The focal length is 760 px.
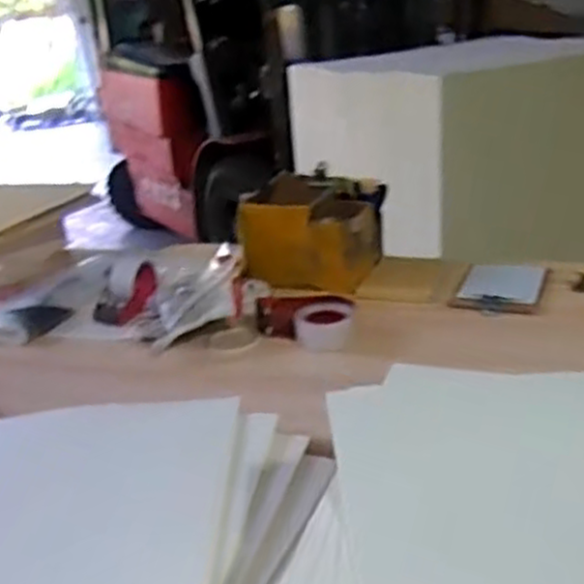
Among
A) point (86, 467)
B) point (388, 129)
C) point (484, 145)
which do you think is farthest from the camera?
point (388, 129)

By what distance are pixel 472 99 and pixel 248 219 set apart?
0.951 meters

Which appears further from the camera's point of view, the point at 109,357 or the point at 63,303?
the point at 63,303

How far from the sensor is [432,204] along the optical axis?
2.209 meters

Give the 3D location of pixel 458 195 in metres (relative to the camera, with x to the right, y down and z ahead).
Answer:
(0.462, -0.266, 2.109)

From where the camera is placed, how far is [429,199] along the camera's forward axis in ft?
7.243

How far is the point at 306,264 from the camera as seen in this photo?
1.320 m

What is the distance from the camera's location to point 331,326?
1159mm

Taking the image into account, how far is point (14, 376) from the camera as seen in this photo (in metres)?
1.140

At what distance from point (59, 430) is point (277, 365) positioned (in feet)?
1.216

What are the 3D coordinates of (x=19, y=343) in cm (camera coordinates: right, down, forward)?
(-43.2, 8.3, 123.0)

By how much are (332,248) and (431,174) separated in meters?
0.954

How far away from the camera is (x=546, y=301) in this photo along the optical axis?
48.89 inches

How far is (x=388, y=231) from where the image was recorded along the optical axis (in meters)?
2.325

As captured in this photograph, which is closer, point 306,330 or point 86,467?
point 86,467

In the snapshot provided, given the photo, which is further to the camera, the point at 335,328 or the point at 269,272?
the point at 269,272

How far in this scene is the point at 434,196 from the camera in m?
2.197

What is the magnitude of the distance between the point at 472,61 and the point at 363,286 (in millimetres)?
1639

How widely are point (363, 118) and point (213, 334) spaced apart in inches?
53.55

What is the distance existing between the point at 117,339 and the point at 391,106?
1.335 meters

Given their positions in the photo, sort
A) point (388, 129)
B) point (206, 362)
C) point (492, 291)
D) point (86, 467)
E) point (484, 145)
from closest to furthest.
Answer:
point (86, 467) → point (206, 362) → point (492, 291) → point (484, 145) → point (388, 129)

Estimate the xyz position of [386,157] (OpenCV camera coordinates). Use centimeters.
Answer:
(28.9, -41.1, 234.3)

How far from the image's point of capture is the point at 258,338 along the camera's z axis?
120.6 cm
